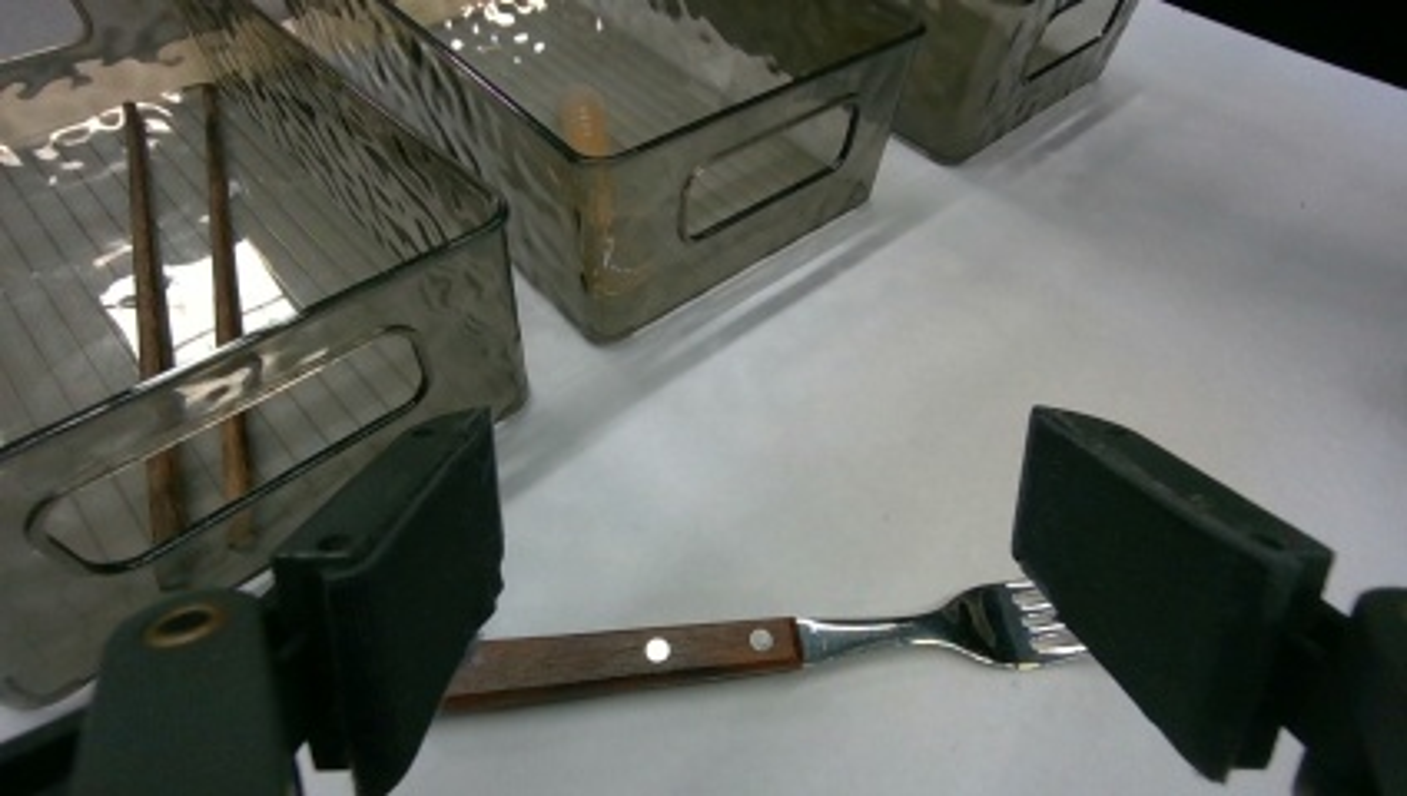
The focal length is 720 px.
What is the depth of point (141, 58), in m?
0.316
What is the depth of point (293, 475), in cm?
18.0
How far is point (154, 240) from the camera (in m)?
0.271
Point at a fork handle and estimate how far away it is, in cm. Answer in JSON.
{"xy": [519, 671], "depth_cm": 17.8}
